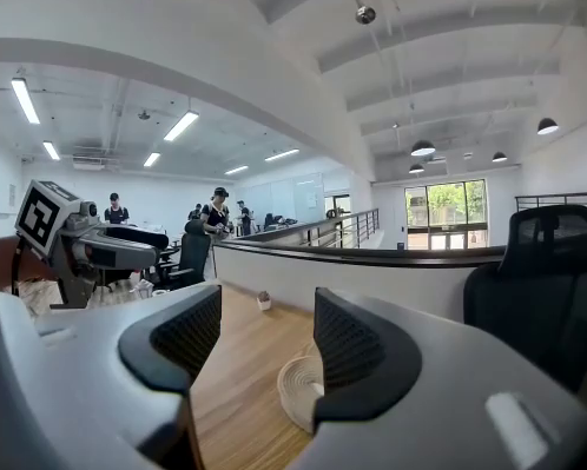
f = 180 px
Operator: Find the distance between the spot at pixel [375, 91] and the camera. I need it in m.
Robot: 3.245 meters
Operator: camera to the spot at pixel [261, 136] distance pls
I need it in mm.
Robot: 4984 millimeters
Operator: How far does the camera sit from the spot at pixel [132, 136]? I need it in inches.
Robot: 127.4 inches
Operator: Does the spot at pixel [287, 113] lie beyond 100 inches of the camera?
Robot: nope
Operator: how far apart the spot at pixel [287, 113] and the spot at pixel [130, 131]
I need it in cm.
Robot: 460.0 centimeters
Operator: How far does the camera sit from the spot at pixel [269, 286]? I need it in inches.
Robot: 37.1 inches
